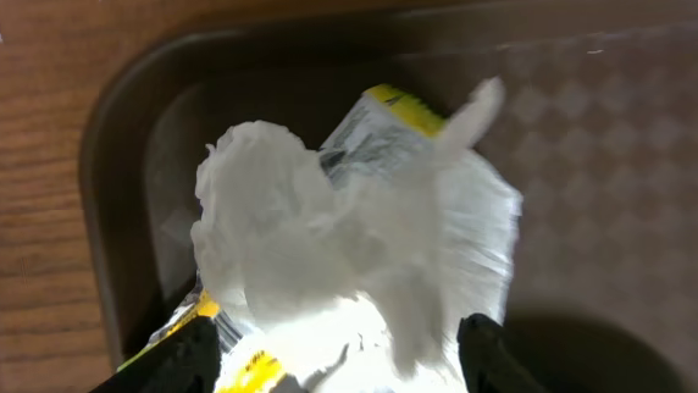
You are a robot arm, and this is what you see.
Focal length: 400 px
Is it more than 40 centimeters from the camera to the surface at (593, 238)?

no

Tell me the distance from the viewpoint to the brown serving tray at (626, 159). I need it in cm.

15.6 centimeters

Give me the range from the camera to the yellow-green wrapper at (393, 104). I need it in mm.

137 millimeters

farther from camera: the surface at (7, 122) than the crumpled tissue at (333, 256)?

yes

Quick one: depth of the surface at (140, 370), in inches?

2.7 inches

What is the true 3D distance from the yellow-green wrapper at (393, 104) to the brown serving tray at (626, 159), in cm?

9.6 centimeters

